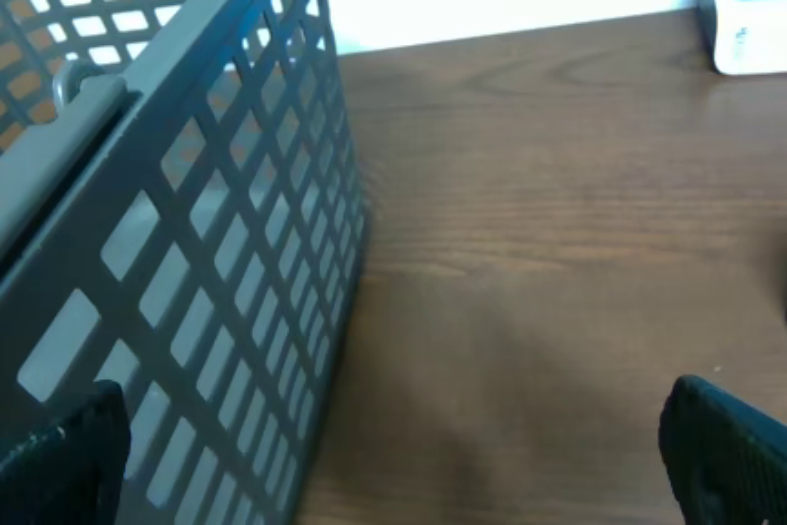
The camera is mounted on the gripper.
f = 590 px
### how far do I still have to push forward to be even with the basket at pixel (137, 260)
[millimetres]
That'd be 70 mm.

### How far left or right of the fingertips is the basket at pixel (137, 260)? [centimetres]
Approximately 7.1 cm left.

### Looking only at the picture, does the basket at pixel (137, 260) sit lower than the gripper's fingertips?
No.

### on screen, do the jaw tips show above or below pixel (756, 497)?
In the frame, the jaw tips are above pixel (756, 497).

